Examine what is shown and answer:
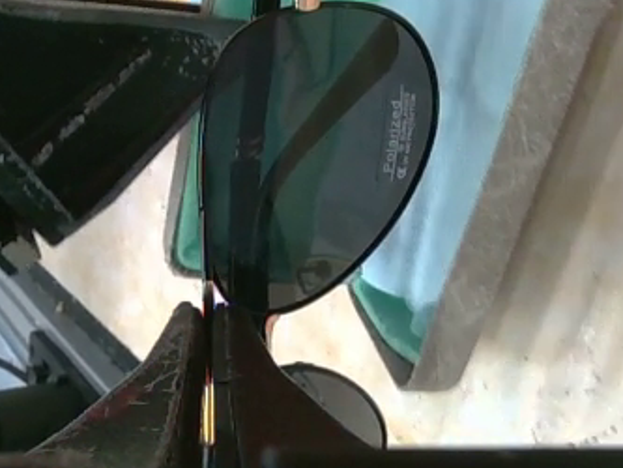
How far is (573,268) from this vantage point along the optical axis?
216 mm

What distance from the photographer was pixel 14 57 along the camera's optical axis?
0.591ft

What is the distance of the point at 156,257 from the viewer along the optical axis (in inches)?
16.79

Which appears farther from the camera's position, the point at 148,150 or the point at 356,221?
the point at 148,150

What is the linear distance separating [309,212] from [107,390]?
392 millimetres

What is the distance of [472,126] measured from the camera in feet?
0.742

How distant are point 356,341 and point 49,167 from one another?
146 millimetres

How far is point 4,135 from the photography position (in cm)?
18.2

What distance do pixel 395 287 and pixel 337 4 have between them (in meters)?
0.123

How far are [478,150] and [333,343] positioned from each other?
0.369 feet

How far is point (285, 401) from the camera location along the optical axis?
94 millimetres

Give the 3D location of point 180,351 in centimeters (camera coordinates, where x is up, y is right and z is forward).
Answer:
(-1.8, -2.0, 11.2)

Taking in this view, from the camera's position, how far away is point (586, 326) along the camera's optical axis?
0.704ft

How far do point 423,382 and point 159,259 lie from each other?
0.242 meters

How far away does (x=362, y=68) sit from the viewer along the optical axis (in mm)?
148

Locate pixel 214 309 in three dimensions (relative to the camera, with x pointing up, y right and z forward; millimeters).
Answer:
(-14, -18, 137)

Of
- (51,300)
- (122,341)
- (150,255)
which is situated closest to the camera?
(150,255)

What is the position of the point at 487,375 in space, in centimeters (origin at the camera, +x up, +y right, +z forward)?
(-4.5, 5.6, 24.4)

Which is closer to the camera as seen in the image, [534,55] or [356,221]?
[356,221]

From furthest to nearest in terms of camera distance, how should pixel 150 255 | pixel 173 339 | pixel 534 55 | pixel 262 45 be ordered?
pixel 150 255 → pixel 534 55 → pixel 262 45 → pixel 173 339

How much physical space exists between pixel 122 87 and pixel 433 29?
0.099 meters

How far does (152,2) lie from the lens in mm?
222

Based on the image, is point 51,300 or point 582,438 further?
point 51,300
